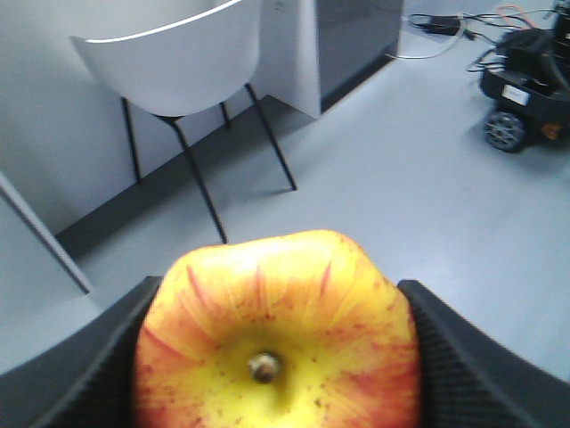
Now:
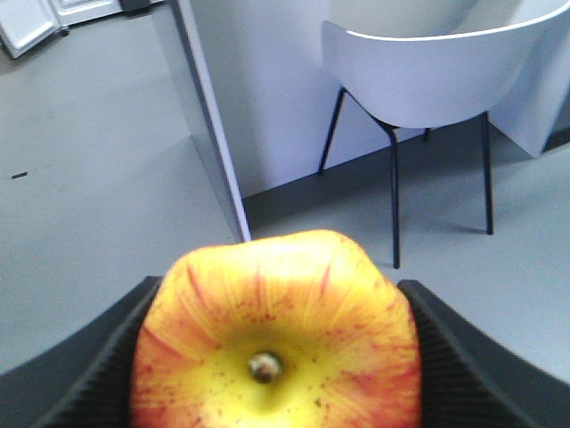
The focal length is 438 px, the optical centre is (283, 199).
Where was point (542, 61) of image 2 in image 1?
[292, 38]
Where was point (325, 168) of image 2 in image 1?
[143, 176]
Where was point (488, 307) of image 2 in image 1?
hidden
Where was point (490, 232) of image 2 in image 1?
[295, 188]
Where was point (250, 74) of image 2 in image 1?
[21, 104]
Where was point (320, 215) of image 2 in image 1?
[147, 220]
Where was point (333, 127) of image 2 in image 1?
[132, 136]
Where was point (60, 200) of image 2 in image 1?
out of view
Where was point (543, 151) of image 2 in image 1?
[322, 111]
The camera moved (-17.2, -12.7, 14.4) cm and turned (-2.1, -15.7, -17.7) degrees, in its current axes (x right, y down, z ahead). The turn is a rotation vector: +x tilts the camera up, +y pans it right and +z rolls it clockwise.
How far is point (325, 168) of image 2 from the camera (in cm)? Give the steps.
In image 1: (143, 176)
Lens distortion: small
Corrected for the turn = (143, 176) rotated by (2.1, 15.7, 17.7) degrees = (281, 140)
Parallax in x = 281 - 325 = -44 px
Pixels from centre = 281 - 283 = -2 px
Depth = (focal length * move right - pixels from centre * move ahead) / parallax = (438 * (-17.2) - (-2) * 14.4) / (-44) = (-7533.6 - (-28.8)) / (-44) = -7504.8 / (-44) = 170.6 cm
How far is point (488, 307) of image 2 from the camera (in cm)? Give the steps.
In image 1: hidden, so can't triangulate
Estimated depth ~ 130.0 cm
